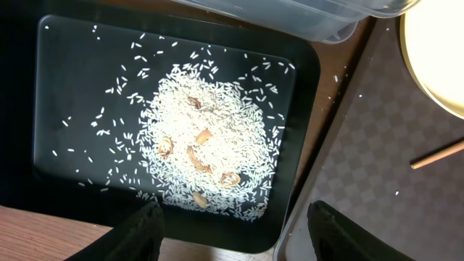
Query: From the wrist camera, does the black tray at (x=31, y=193) show up left or right of the gripper? Tell me briefly.
Result: Should be left.
Query: Suppose you drive the end effector forward by 20 centimeters. Would you still come up short of the black tray at (x=31, y=193)? Reply YES or NO.
Result: NO.
